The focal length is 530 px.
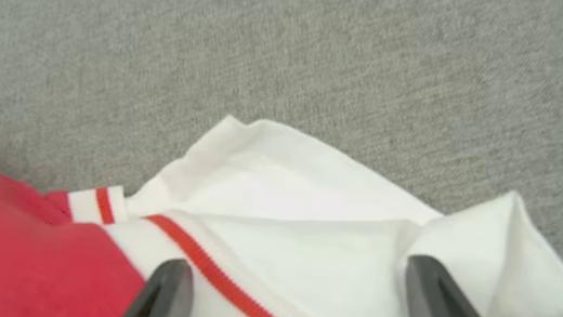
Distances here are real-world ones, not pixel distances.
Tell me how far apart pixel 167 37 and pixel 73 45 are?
0.042 metres

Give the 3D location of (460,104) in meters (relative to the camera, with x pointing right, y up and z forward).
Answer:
(0.049, 0.015, 0.150)

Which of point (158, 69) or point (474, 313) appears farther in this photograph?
point (158, 69)

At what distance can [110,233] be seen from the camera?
5.00 inches

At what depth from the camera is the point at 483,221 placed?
0.112 metres

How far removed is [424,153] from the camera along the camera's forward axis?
5.75 inches

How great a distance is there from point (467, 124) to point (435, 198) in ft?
0.075

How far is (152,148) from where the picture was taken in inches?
6.90

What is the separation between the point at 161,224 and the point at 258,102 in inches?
2.37

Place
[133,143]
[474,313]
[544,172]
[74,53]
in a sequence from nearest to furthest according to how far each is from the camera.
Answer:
1. [474,313]
2. [544,172]
3. [133,143]
4. [74,53]

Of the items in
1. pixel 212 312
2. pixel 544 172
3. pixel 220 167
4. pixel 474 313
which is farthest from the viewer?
pixel 220 167

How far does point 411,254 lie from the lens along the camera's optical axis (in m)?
0.106

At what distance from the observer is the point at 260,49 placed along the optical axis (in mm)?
181

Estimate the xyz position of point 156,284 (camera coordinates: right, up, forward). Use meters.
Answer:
(-0.023, -0.024, 0.098)

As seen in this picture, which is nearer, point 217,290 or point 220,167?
point 217,290

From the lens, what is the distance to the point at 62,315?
0.365 feet

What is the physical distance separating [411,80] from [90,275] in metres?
0.102

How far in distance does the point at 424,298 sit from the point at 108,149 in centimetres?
12.4

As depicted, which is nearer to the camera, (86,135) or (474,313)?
(474,313)

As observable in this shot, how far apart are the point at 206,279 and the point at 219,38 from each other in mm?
100

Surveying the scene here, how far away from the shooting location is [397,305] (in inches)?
4.23

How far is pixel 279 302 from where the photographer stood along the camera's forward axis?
11.0 cm

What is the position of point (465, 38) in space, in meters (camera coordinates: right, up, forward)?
(0.053, 0.034, 0.160)
